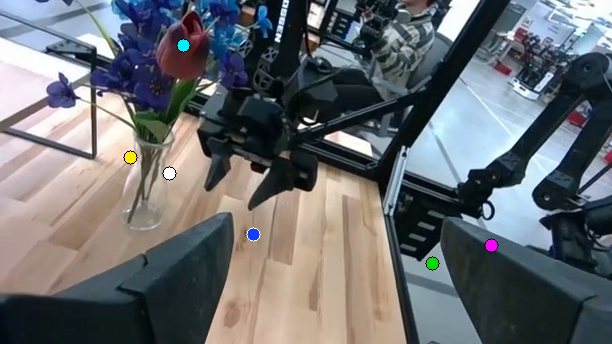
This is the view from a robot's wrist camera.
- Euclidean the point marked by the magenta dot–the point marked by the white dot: 54.5 cm
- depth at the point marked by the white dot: 55.2 cm
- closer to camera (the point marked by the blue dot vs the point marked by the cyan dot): the point marked by the cyan dot
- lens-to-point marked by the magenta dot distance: 8.2 cm
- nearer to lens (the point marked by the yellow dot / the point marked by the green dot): the point marked by the yellow dot
